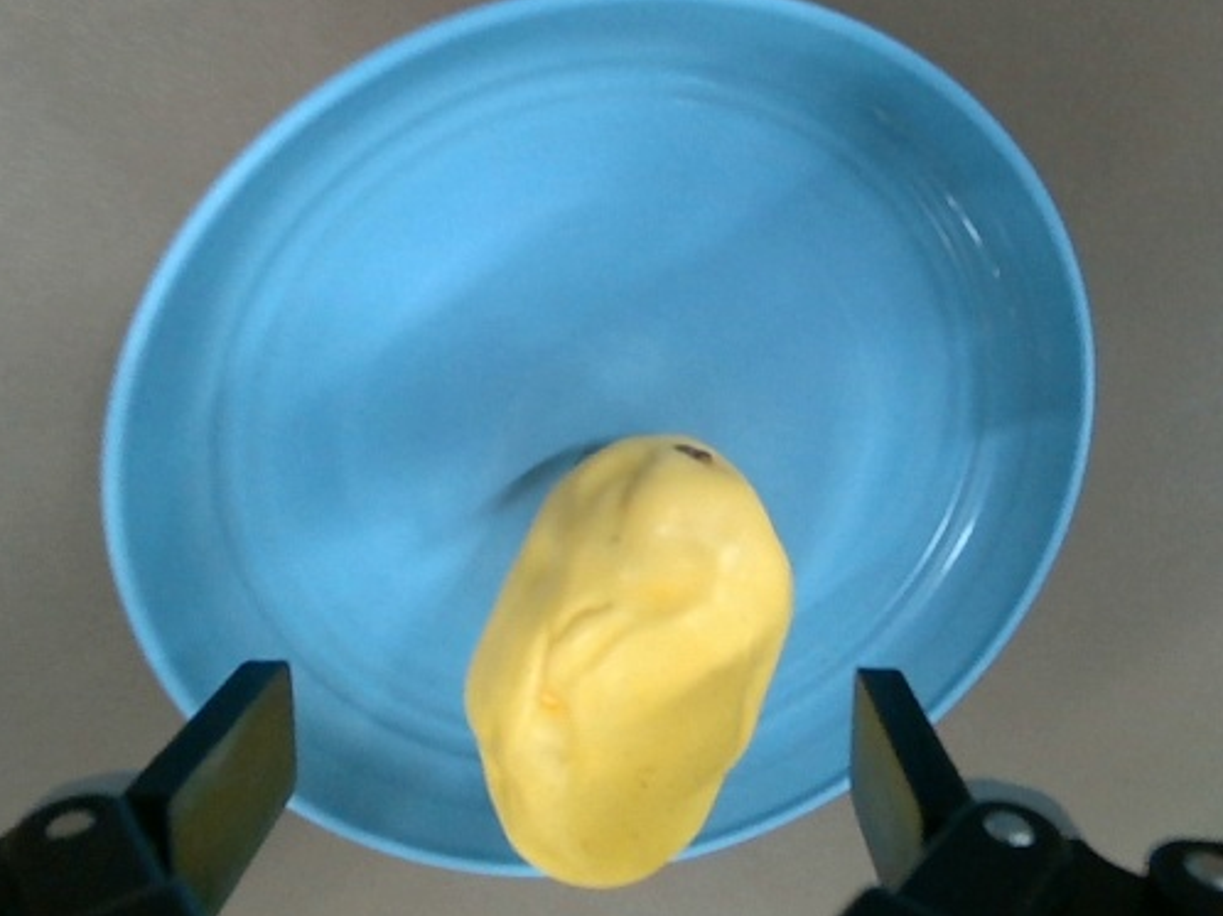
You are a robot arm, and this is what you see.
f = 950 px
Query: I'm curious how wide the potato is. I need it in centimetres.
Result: 6 cm
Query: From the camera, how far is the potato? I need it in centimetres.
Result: 17 cm
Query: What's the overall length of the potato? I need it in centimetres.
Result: 9 cm
